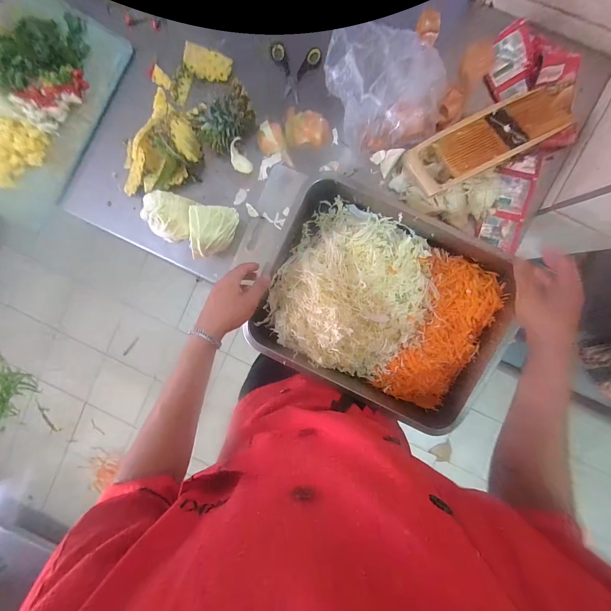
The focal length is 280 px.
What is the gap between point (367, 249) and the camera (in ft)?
1.656

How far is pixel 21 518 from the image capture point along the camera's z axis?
5.431ft

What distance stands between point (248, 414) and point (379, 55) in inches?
24.43

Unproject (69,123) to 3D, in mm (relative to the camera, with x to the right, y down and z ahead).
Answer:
(-465, -359, 553)

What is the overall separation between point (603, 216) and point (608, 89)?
8.82 inches

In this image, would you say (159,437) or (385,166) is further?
(385,166)

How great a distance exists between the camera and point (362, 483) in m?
0.248

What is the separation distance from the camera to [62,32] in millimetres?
530

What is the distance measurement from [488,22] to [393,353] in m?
0.640

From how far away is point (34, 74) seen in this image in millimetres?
519

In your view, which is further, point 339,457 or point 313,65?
point 313,65

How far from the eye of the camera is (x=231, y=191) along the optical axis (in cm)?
56.9

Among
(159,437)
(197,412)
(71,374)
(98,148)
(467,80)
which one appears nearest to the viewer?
(159,437)

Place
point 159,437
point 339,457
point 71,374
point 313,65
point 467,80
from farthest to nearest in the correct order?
point 71,374
point 313,65
point 467,80
point 159,437
point 339,457

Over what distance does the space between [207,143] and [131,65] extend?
0.219m

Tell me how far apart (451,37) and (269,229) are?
0.515 meters

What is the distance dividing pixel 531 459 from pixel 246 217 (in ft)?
1.962

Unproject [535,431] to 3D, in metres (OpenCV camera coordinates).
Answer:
(0.299, 0.163, 0.365)

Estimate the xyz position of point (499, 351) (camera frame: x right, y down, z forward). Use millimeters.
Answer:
(331, 78, 479)

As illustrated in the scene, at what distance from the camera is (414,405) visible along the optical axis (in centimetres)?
55.6

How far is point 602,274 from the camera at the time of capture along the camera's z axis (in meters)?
0.731

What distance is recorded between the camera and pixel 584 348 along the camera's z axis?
2.523ft

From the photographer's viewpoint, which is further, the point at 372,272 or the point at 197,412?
the point at 372,272
